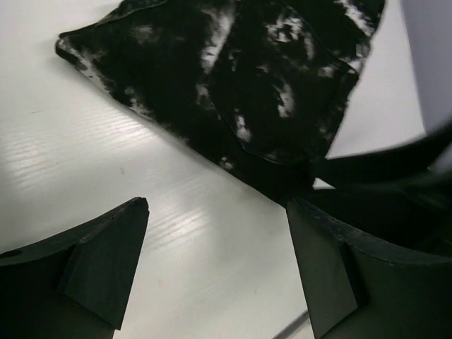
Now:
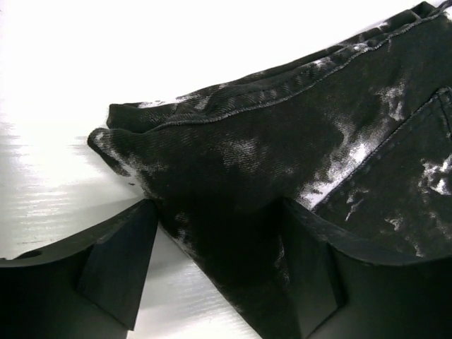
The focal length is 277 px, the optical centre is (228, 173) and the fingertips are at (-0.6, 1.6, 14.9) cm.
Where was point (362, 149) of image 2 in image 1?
[226, 21]
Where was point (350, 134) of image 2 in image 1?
[215, 13]
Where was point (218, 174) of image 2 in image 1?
[138, 50]
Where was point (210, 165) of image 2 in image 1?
[131, 46]
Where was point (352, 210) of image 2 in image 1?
[235, 64]
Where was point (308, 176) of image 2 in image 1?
[201, 43]
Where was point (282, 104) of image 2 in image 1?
[164, 5]
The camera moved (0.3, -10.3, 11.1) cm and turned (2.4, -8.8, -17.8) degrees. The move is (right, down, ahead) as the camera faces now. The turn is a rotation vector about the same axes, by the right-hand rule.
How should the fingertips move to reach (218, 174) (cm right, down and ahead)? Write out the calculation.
Same point in image 1: (138, 50)
Lens distortion: small
Corrected for the turn = (138, 50) rotated by (-2.4, 8.8, 17.8) degrees = (221, 52)
Shift in y = 52 - 174 = -122 px
Pixels from centre = 52 - 173 = -121 px
Depth = (focal length · move down - pixels from centre · move ahead) / shift = (277 · (-10.3) - (-121) · 11.1) / (-122) = (-2853.1 - (-1343.1)) / (-122) = -1510 / (-122) = 12.4 cm
Right of the camera = (x - centre x) · depth / focal length = (218 - 228) · 12.4 / 277 = -0.4 cm
Down from the camera = (y - centre y) · depth / focal length = (174 - 173) · 12.4 / 277 = 0.0 cm
From the fingertips = (right, down, depth) - fingertips = (-0.4, 0.0, 12.4) - (-0.6, 1.6, 14.9) = (0.2, -1.6, -2.5) cm
Would closing now pinch that exact spot? no
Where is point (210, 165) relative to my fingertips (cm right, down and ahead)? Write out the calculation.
Same point in image 1: (131, 46)
Lens distortion: small
Corrected for the turn = (131, 46) rotated by (-2.4, 8.8, 17.8) degrees = (216, 47)
Shift in y = 47 - 165 = -118 px
Pixels from centre = 47 - 173 = -126 px
Depth = (focal length · move down - pixels from centre · move ahead) / shift = (277 · (-10.3) - (-126) · 11.1) / (-118) = (-2853.1 - (-1398.6)) / (-118) = -1454.5 / (-118) = 12.3 cm
Right of the camera = (x - centre x) · depth / focal length = (210 - 228) · 12.3 / 277 = -0.8 cm
Down from the camera = (y - centre y) · depth / focal length = (165 - 173) · 12.3 / 277 = -0.4 cm
From the fingertips = (right, down, depth) - fingertips = (-0.8, -0.4, 12.3) - (-0.6, 1.6, 14.9) = (-0.2, -2.0, -2.6) cm
Would closing now pinch that exact spot? no
